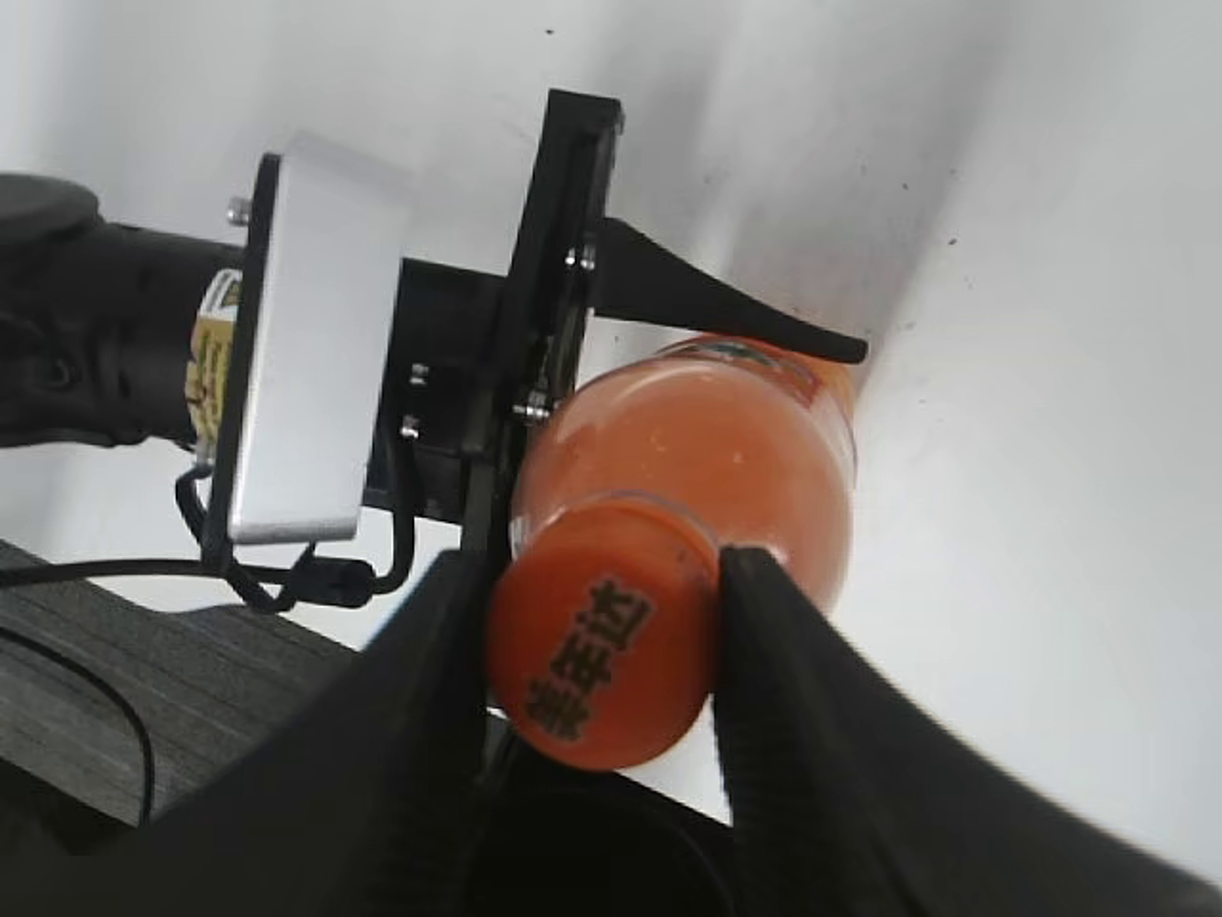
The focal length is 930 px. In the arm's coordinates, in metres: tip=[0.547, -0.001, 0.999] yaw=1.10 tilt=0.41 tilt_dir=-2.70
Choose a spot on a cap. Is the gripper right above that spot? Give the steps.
Cap: pixel (602, 648)
Where the gripper would land: (606, 620)
Gap right in the image ≈ 0.005 m
Gap up in the image ≈ 0.004 m
Image right, in the arm's axes = (cos(yaw), sin(yaw)) = (cos(1.10), sin(1.10)) = (0.454, 0.891)
Image up, in the arm's axes = (-sin(yaw), cos(yaw)) = (-0.891, 0.454)
Move = gap right × image right + gap up × image up = 0.005 × (0.454, 0.891) + 0.004 × (-0.891, 0.454) = (-0.001, 0.006) m
Target = tip + move = (0.547, -0.001) + (-0.001, 0.006) = (0.546, 0.005) m
Distance to move = √((-0.001)² + 0.006²) = 0.006 m
Lined up (within 0.02 m)? 0.006 < 0.02, so yes
